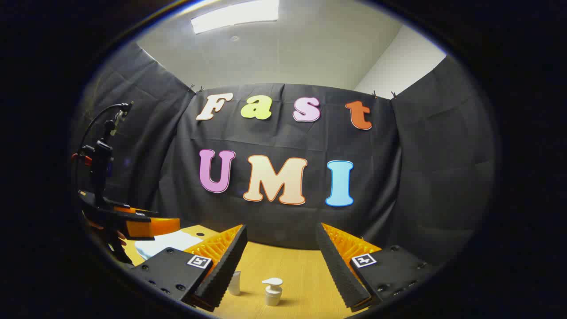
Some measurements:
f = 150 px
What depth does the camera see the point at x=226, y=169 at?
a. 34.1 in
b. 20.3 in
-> a
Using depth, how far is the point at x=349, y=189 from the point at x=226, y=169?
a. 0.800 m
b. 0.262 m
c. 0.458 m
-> a
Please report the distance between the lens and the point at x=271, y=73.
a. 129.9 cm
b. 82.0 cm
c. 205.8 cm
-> c
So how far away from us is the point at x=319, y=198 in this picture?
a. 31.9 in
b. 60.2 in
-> a
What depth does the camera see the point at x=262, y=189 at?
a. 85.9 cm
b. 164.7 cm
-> a
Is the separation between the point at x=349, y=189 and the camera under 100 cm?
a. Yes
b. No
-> a
